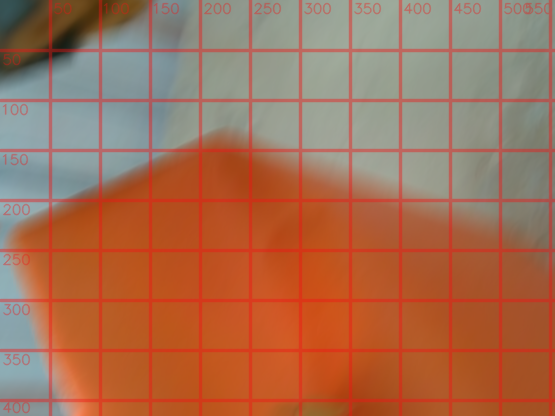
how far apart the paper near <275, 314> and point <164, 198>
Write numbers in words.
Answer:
Four centimetres
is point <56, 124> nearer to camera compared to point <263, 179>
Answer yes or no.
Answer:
No
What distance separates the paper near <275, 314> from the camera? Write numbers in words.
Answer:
Twelve centimetres
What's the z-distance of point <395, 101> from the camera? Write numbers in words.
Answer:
Thirty-two centimetres
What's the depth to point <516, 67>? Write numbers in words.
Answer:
Twenty-five centimetres
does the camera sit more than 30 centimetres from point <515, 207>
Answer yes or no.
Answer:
No
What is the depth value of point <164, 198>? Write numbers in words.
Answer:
Thirteen centimetres
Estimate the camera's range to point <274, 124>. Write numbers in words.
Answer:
Forty-four centimetres
